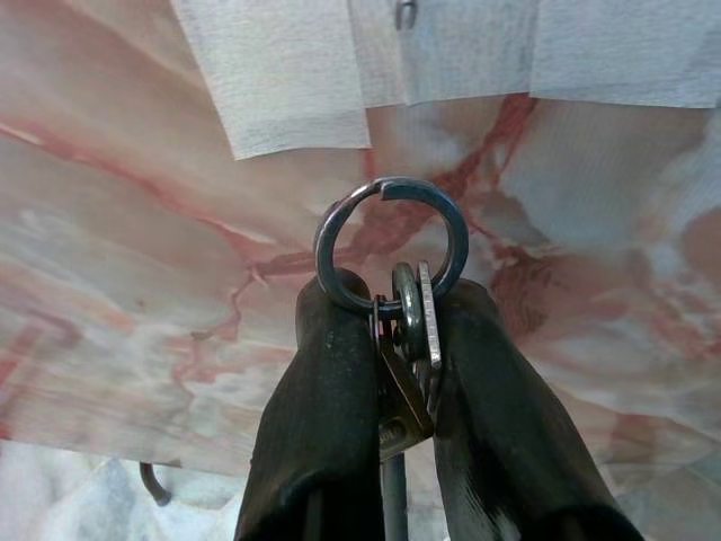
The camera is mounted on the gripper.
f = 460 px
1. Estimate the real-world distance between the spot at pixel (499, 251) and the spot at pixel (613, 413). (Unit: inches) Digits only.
5.3
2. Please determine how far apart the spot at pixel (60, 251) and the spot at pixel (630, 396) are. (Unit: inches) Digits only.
9.0
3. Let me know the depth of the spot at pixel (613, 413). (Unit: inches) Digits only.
8.2
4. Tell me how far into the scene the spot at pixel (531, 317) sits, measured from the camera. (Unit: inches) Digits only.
5.9
